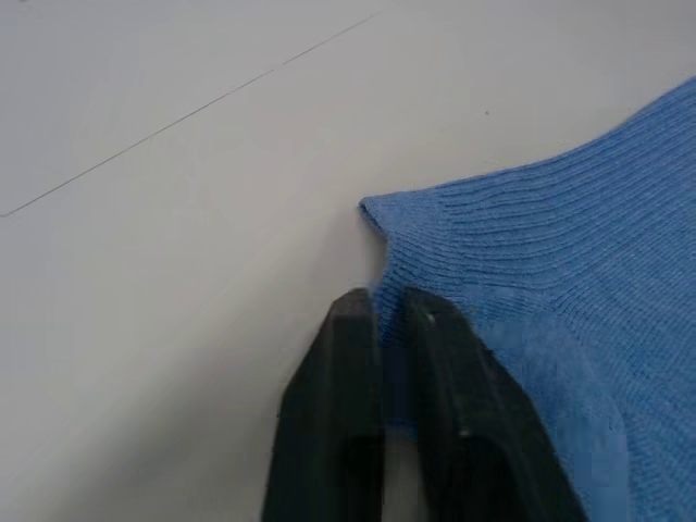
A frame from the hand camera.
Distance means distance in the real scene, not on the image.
point-to-point distance the point at (661, 115)–the point at (672, 474): 0.11 metres.
sensor-to-point at (374, 27) distance: 0.18 metres.
camera-nearest of the point at (65, 425) and the point at (661, 115): The point at (65, 425).
the point at (658, 442) observed depth: 0.09 metres.
estimated depth of the point at (486, 211): 0.11 metres.
the point at (672, 474) distance from lens: 0.08 metres.
